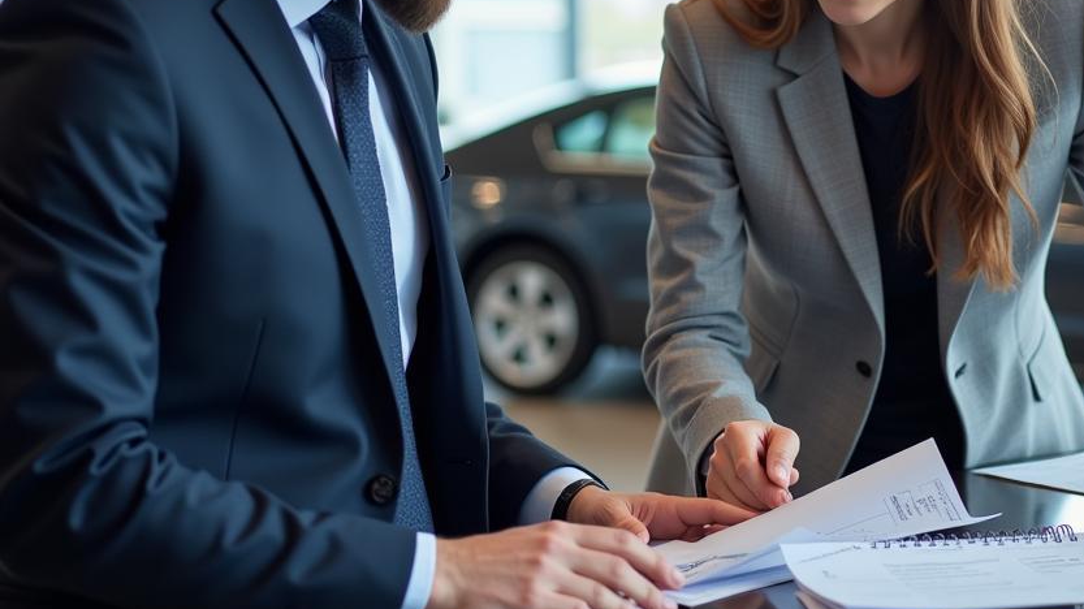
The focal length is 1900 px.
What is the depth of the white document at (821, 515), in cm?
176.8
